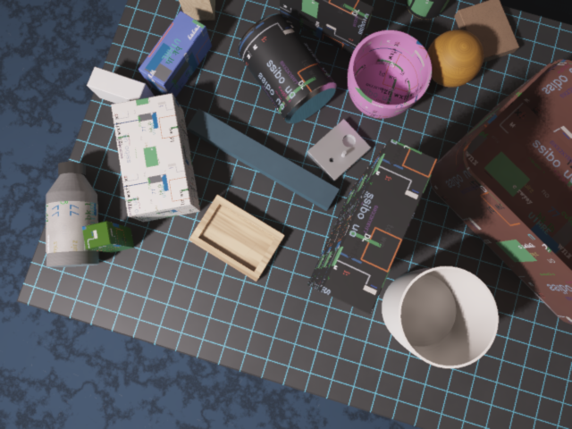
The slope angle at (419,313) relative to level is 0°.
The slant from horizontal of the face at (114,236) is 90°.
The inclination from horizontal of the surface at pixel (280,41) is 6°.
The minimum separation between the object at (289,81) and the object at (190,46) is 0.04 m.
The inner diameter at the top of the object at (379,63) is 0.09 m.
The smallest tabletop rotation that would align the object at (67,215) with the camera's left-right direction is 86°.
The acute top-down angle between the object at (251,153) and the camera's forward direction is 61°.
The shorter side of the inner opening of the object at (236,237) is 0.05 m.
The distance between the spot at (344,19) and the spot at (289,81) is 0.10 m.
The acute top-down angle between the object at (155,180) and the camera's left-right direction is 79°.
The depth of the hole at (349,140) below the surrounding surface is 0.01 m.
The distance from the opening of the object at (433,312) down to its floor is 0.10 m.
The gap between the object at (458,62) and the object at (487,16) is 0.01 m.
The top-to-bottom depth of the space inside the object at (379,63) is 0.06 m.
